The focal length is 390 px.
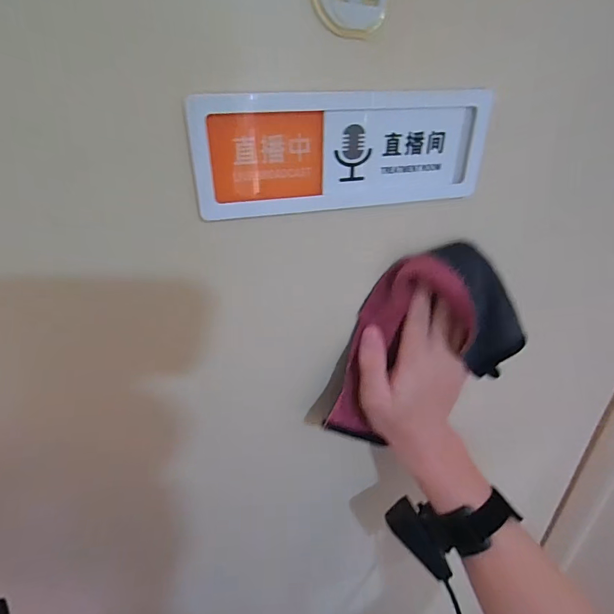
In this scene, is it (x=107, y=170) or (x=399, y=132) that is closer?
(x=399, y=132)

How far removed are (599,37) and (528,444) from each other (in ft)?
1.765

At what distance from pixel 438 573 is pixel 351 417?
6.59 inches

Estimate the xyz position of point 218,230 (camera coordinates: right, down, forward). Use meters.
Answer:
(-0.068, -0.059, 0.299)

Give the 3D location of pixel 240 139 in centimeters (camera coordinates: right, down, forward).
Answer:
(-3.9, -9.9, 23.0)

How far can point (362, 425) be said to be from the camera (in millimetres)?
349

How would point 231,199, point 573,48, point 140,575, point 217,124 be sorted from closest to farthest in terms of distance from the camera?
point 217,124
point 231,199
point 573,48
point 140,575

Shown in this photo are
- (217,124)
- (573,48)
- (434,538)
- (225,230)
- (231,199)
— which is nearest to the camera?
(217,124)

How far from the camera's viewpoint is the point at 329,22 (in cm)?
21.6

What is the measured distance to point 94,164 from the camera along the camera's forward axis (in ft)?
1.364

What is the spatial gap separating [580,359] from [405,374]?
1.145 feet

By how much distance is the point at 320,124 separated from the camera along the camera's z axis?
0.782 ft

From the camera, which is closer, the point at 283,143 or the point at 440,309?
the point at 283,143

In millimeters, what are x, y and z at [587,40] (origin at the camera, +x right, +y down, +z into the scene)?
(296, -282, 412)

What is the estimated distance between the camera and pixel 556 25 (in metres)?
0.410

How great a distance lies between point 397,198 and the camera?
28.2 centimetres

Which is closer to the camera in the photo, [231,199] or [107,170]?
[231,199]

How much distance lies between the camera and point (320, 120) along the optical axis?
9.35 inches

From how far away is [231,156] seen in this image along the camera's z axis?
23.3cm

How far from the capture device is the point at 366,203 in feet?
0.898

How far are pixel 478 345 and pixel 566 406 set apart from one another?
0.338m

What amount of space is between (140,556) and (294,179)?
1.894 feet

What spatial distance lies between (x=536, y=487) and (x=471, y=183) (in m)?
0.561
